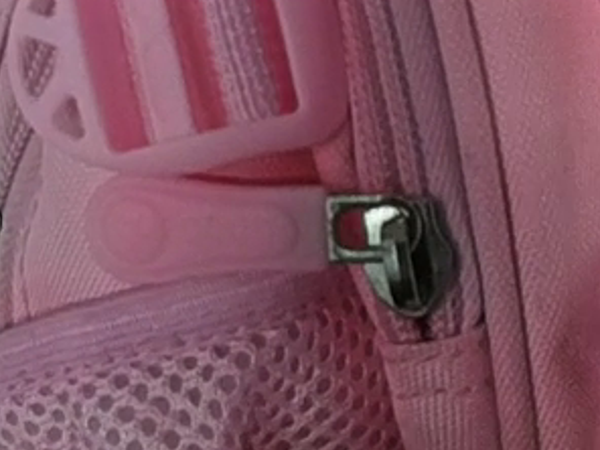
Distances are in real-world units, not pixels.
A straight line from pixel <252, 448> to pixel <256, 159> would be 0.034 m long.
Pixel <274, 392> lies at a distance from pixel <19, 205> of about 0.046 m.
Pixel <274, 392> appears at a camera distance of 0.079 m.
The distance from the camera to pixel <19, 205> is 0.095 m.
